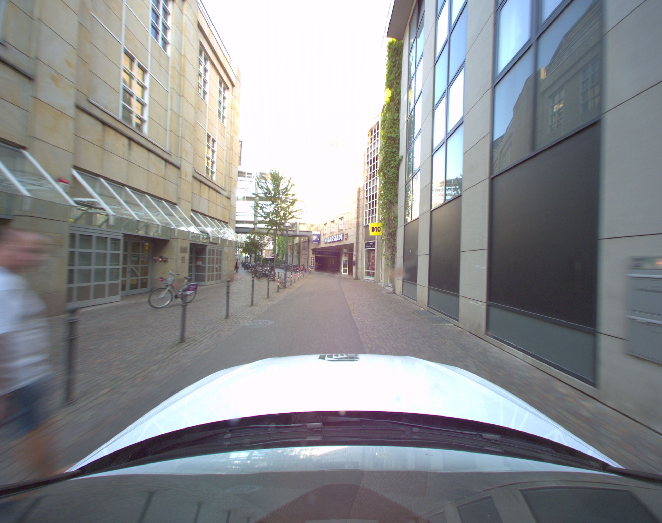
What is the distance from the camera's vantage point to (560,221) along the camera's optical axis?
322cm

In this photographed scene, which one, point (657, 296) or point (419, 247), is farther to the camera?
point (419, 247)

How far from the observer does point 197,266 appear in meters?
14.2

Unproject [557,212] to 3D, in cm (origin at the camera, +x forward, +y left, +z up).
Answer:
(326, -291, 61)

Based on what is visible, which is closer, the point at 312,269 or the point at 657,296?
the point at 657,296

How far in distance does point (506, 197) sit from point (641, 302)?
96.5 inches

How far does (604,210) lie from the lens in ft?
8.72

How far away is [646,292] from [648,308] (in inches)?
5.6

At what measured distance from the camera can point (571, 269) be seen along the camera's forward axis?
305 cm

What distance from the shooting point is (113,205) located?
8023 mm

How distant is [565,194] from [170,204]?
41.3 feet

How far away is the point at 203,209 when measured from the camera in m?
13.1

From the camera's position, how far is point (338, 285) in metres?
16.0

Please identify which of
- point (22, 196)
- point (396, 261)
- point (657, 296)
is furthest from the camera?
point (396, 261)

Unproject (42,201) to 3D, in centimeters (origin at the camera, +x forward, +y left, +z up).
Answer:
(501, 593, 118)

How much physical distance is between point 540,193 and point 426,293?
186 inches

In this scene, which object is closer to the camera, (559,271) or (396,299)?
(559,271)

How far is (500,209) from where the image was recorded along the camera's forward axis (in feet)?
14.4

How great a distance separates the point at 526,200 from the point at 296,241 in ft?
138

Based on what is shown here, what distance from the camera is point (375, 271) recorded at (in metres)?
18.7

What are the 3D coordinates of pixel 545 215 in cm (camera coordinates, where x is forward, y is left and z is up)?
(347, -293, 61)

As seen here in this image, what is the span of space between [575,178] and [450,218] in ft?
11.2

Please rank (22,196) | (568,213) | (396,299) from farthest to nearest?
(396,299), (22,196), (568,213)
